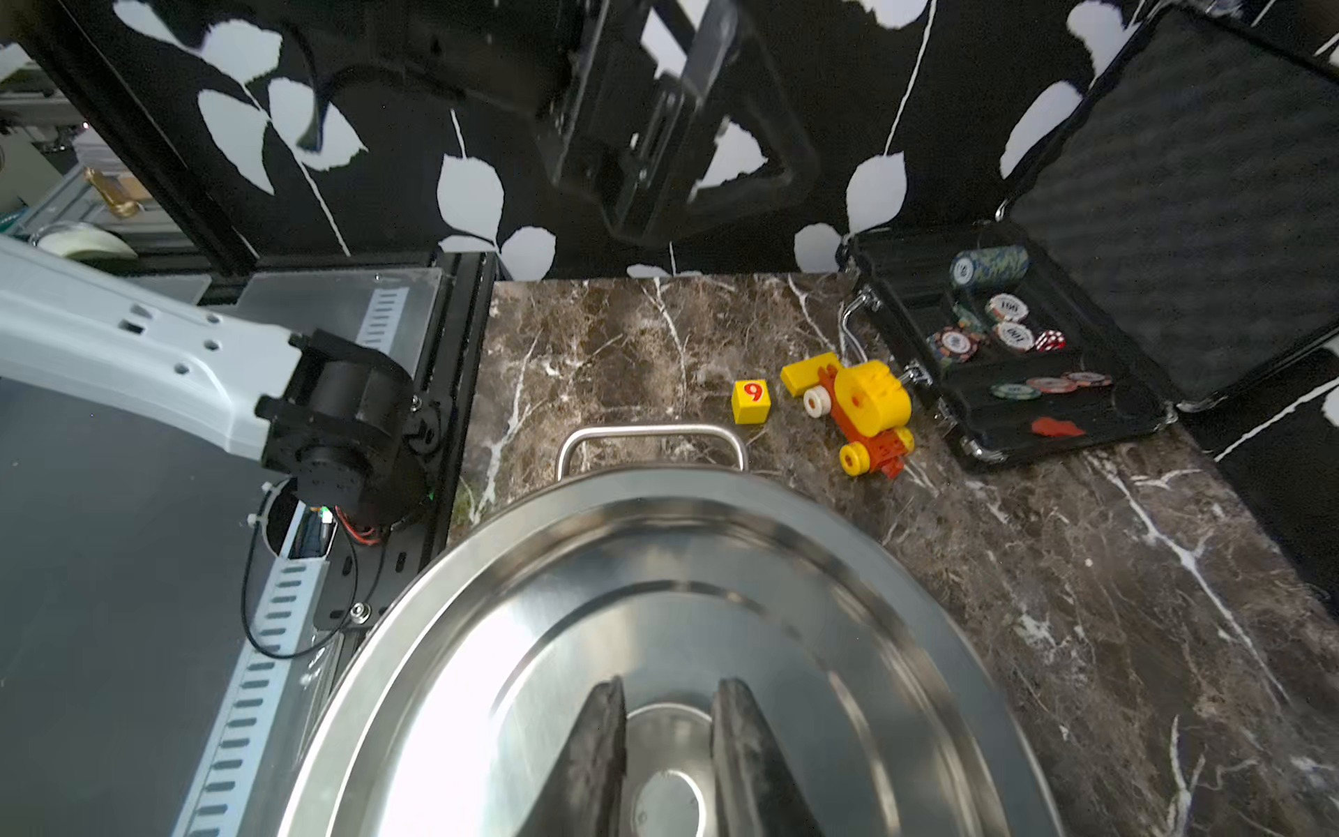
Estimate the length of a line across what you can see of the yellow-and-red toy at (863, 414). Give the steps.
Real size ≈ 13.0 cm
Endpoints: (822, 355), (902, 469)
Size in the image = sqrt((902 - 822)^2 + (469 - 355)^2) = 139 px
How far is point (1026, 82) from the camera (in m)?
0.475
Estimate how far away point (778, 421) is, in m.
0.453
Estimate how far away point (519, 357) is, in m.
0.486
